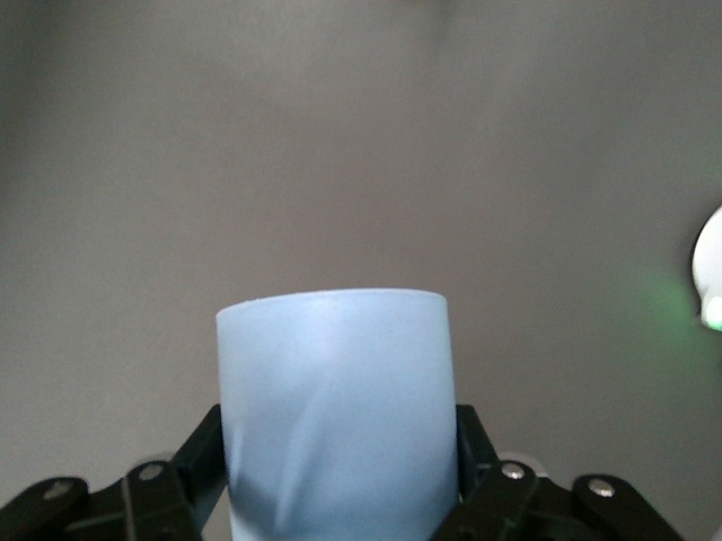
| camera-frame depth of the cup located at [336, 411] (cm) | 10.5 |
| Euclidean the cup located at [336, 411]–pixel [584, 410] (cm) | 55.0 |
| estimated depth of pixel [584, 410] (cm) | 55.2 |
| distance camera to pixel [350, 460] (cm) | 10.4 |
